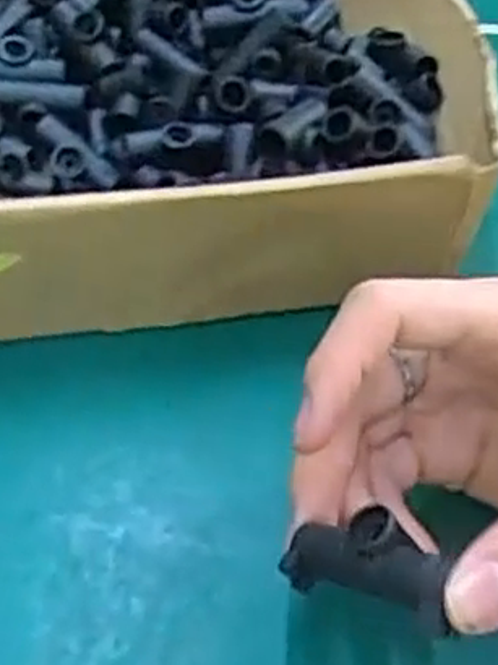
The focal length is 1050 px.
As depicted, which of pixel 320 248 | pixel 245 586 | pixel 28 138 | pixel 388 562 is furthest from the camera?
pixel 28 138

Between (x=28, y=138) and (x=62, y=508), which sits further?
(x=28, y=138)

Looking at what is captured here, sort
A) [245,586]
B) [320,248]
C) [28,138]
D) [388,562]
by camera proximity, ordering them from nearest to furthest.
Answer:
[388,562] → [245,586] → [320,248] → [28,138]

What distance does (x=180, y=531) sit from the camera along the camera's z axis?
1.101 feet

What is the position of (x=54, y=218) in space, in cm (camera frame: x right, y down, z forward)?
(-6.0, -3.5, 32.1)

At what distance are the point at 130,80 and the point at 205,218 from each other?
0.117 m

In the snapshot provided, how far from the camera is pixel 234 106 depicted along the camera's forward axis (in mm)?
399

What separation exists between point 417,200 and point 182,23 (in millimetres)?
157

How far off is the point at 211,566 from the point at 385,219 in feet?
0.415

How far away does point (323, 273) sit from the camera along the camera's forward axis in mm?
376

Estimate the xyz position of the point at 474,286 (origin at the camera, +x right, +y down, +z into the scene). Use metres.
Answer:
(0.062, -0.013, 0.294)

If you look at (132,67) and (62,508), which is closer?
(62,508)

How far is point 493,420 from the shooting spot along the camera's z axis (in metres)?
0.323

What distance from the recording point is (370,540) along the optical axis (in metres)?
0.263

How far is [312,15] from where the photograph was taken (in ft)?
1.476

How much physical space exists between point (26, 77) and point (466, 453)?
22.7 cm

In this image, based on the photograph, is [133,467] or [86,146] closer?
[133,467]

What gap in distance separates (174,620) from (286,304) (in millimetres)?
122

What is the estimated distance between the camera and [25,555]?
12.99 inches

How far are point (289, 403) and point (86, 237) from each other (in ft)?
0.317

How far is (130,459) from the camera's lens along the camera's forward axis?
349 mm

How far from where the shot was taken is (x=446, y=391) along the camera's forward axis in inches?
12.41

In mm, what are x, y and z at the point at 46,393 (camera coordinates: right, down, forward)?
(-70, 21, 360)
